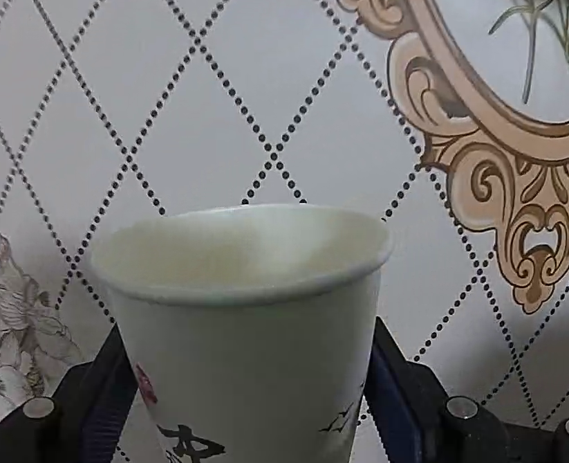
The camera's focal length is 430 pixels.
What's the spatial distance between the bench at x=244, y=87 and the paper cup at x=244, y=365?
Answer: 13.7 centimeters
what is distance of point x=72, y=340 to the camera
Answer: 20.8 centimeters
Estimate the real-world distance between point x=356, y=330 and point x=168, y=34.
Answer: 15.7 centimeters
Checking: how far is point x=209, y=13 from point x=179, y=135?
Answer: 5.8 centimeters
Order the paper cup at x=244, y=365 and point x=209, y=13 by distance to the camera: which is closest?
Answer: the paper cup at x=244, y=365
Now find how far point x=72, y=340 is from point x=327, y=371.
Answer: 18.0 centimeters
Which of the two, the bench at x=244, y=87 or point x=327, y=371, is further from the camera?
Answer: the bench at x=244, y=87
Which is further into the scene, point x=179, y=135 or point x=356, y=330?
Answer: point x=179, y=135
